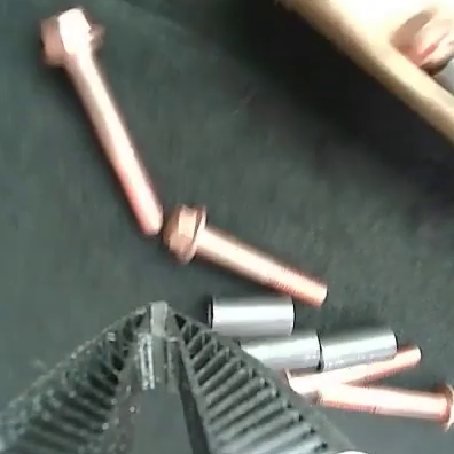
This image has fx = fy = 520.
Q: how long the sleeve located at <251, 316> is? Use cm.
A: 3.4
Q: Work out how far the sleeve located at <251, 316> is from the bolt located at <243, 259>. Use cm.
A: 2.4
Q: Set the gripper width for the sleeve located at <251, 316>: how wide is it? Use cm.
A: 1.6
